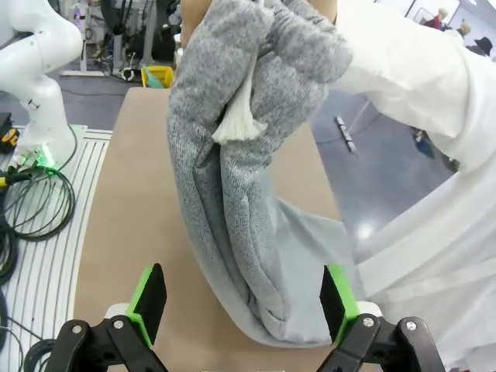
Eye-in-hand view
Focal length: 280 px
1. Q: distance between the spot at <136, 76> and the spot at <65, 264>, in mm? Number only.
2012
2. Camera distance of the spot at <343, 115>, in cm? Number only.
275.1
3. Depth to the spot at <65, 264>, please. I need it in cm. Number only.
55.8
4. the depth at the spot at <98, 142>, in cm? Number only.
79.4
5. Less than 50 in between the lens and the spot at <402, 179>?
No.
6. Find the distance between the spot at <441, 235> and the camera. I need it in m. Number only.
0.429
